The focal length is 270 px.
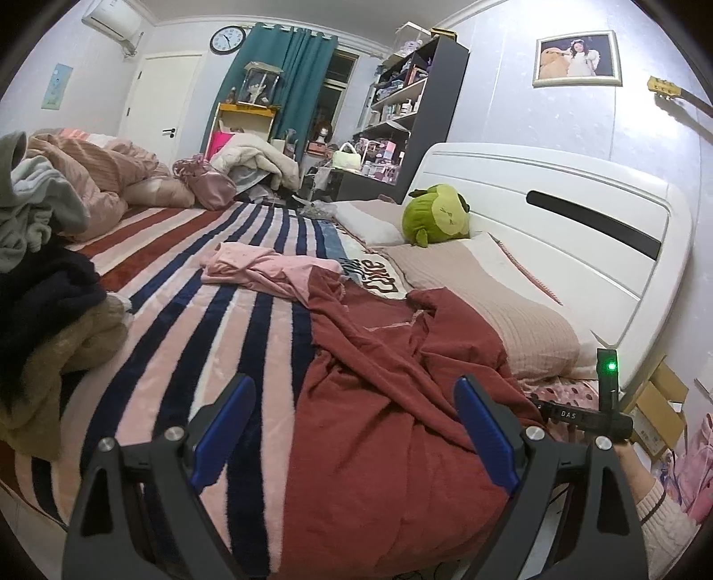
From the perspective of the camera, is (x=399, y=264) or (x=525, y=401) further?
(x=399, y=264)

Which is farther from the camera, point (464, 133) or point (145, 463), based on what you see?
point (464, 133)

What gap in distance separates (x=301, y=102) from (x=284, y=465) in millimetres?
3136

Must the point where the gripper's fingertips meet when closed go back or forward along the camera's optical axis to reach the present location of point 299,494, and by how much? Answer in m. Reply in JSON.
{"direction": "forward", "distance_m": 0.046}

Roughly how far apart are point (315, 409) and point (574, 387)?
0.488 m

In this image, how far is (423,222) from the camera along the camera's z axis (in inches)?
33.17

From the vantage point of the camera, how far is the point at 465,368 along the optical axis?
348 mm

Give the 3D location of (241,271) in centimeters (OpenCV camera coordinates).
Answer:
(-20.7, -5.5, 47.2)

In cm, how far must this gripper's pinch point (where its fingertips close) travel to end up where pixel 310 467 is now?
13.1

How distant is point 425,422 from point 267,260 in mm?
403

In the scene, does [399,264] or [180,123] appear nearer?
[399,264]

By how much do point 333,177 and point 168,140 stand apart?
2246mm

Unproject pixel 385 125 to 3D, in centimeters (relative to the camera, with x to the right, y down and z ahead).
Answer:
(25.8, -145.5, 192.0)

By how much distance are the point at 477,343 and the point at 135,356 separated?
18.00 inches

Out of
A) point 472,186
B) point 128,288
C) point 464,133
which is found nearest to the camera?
point 128,288

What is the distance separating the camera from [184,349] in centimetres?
28.5

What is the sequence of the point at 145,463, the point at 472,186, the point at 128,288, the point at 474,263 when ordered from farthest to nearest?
1. the point at 472,186
2. the point at 474,263
3. the point at 128,288
4. the point at 145,463

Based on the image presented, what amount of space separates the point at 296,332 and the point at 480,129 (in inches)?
58.90

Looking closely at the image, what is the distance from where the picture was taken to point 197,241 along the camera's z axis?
0.621 meters

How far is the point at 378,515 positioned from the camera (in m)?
0.173

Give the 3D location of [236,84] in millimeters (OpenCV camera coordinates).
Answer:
(-1217, -2251, 1975)

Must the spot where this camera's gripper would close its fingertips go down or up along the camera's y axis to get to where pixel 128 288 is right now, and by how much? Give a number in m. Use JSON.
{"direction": "up", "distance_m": 0.057}

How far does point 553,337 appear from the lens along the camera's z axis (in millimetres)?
411

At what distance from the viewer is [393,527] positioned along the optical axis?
0.540 feet

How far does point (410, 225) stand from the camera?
34.04 inches

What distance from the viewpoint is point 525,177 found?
786mm

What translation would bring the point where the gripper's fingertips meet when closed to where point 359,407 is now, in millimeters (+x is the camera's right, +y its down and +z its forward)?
(6, 77, 143)
